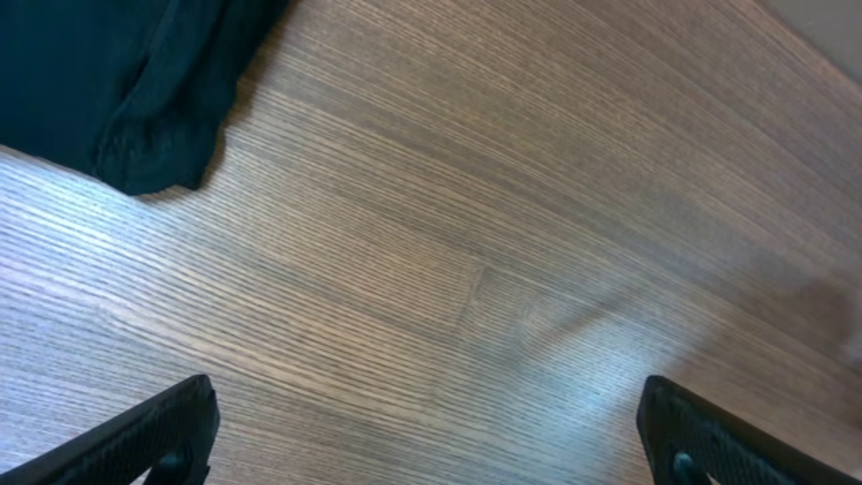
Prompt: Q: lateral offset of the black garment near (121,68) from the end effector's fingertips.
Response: Left 11.8 centimeters

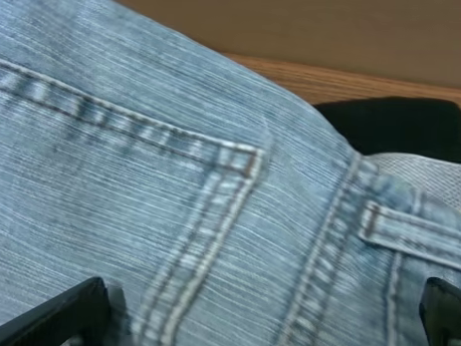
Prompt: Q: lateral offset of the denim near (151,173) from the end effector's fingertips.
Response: Left 3.9 centimeters

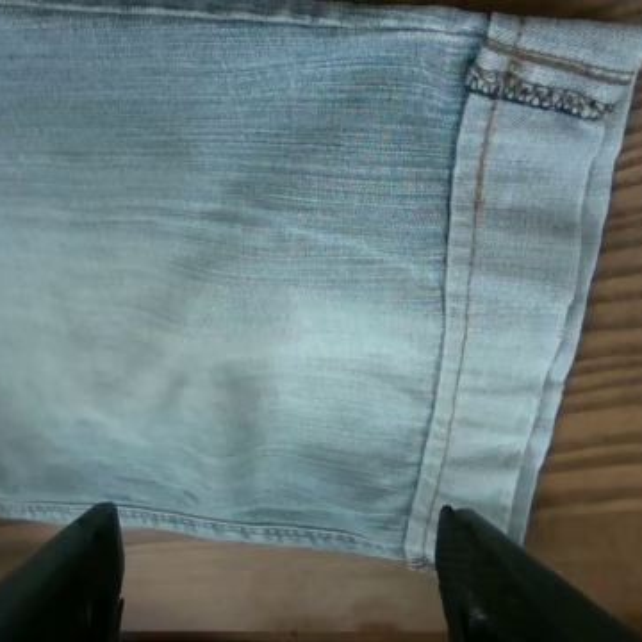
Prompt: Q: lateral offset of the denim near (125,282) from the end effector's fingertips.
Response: Left 6.0 centimeters

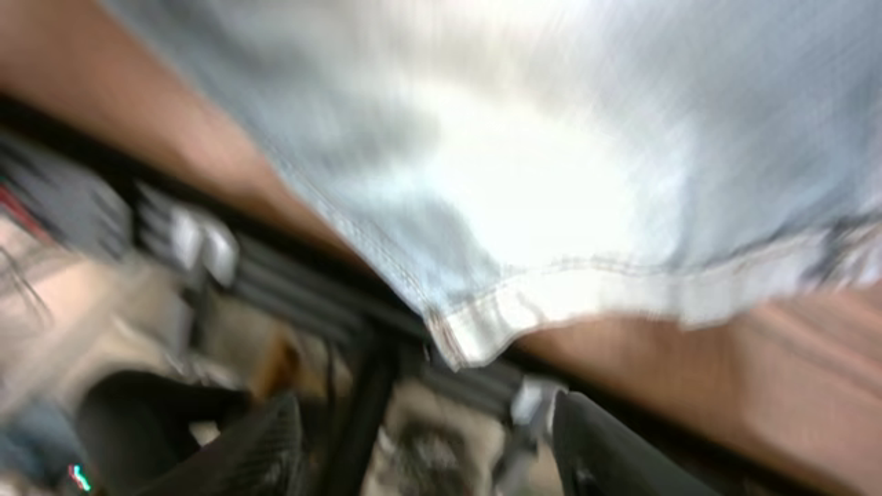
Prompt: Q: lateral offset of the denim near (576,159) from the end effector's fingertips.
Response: Right 5.5 centimeters

